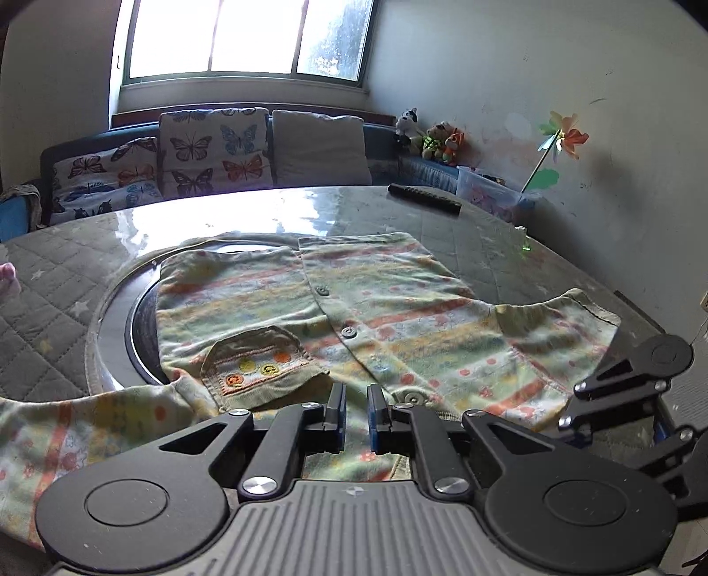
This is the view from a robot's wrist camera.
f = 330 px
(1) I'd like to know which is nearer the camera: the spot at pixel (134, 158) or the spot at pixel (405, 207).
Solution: The spot at pixel (405, 207)
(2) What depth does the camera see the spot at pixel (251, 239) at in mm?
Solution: ~407mm
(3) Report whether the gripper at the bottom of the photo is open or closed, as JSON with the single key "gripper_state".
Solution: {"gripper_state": "slightly open"}
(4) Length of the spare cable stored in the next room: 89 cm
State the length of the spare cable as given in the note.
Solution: 89 cm
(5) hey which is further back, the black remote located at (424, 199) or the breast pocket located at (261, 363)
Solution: The black remote
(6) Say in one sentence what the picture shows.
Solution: The picture shows a black robot gripper facing a patterned button-up shirt laid out in a sunlit room with cushions by a window.
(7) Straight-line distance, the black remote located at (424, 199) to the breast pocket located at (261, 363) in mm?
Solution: ~553mm
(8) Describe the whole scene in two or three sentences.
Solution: A colourful patterned shirt with buttons and a pocket lies spread out in front of a black gripper. Behind it are a dark remote, a blue seat with butterfly-print cushions, and a bright window. Soft toys, a plastic bin and a colourful pinwheel are near the wall on the right.
